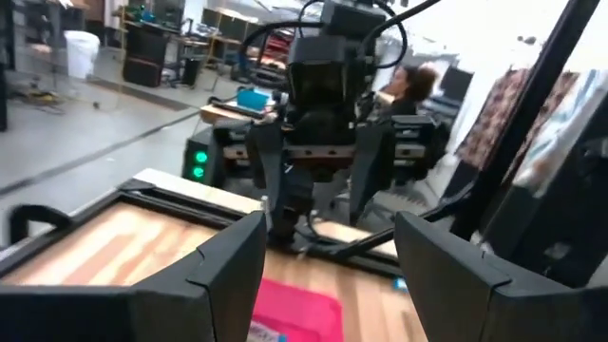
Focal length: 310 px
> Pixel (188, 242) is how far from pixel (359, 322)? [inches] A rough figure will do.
14 in.
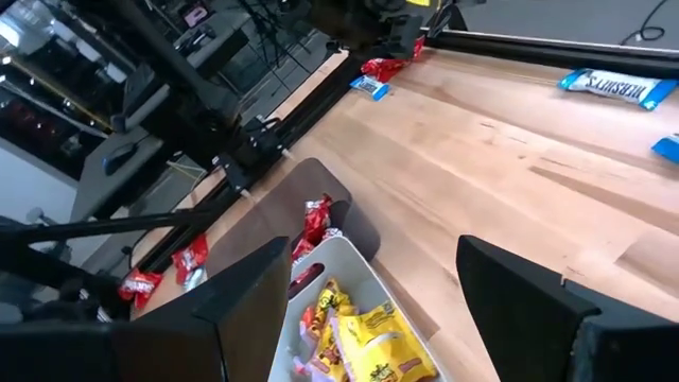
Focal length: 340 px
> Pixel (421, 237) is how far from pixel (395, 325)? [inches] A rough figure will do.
4 in.
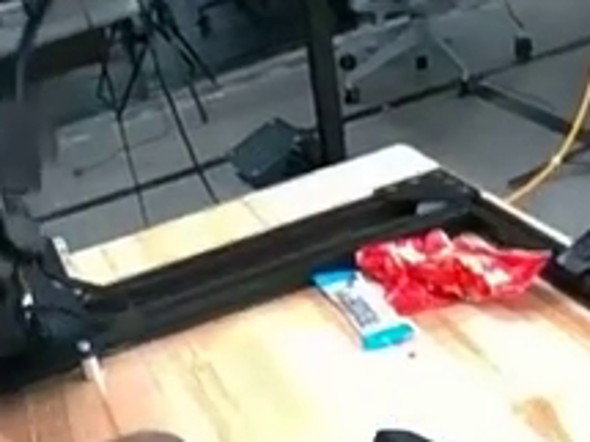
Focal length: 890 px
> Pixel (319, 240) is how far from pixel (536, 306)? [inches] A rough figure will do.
7 in.
